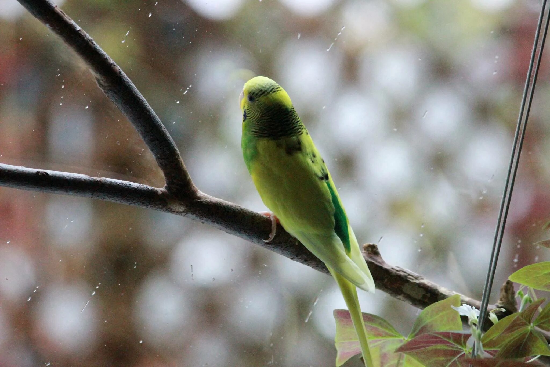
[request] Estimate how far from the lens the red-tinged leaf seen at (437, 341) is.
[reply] About 26.2cm
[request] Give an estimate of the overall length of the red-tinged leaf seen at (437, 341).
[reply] About 4.0cm
